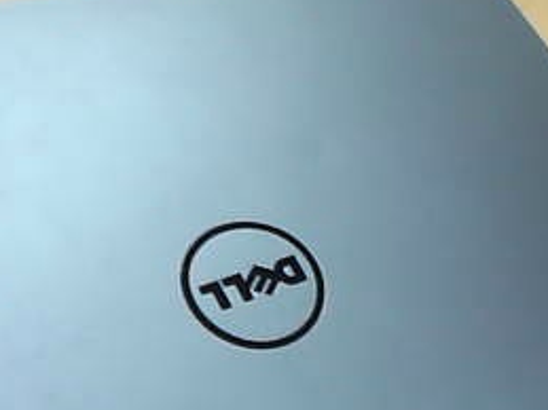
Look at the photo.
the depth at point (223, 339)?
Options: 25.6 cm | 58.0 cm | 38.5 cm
25.6 cm
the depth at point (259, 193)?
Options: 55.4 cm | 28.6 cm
28.6 cm
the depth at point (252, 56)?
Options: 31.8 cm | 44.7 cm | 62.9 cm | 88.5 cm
31.8 cm
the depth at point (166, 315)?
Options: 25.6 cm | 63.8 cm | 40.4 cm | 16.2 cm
25.6 cm
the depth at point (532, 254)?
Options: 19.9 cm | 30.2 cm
30.2 cm
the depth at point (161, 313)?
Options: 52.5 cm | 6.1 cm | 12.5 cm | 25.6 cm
25.6 cm
